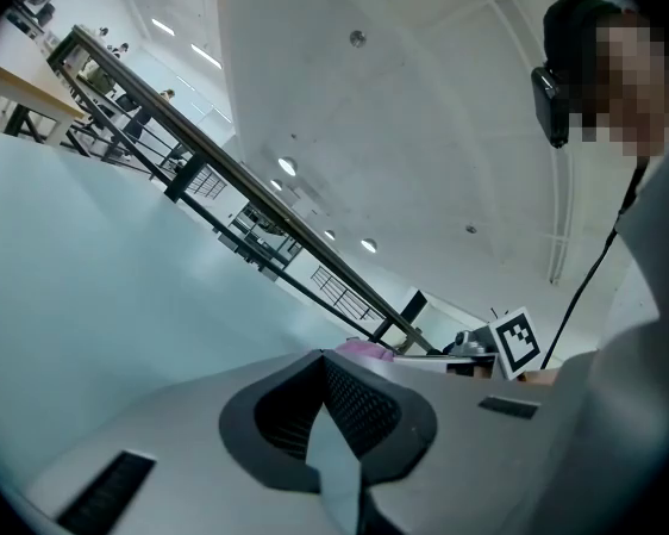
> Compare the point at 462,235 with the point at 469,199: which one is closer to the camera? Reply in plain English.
Looks like the point at 469,199.
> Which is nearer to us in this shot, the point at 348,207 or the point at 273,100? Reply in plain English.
The point at 273,100 is closest.
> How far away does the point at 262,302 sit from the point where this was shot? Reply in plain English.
It's about 0.47 m away.
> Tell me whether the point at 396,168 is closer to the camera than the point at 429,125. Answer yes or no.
no
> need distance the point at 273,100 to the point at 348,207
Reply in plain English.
About 3.52 m apart.
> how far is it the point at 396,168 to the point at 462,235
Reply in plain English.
Around 2.08 m.
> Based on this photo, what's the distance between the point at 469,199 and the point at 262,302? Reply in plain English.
3.76 m
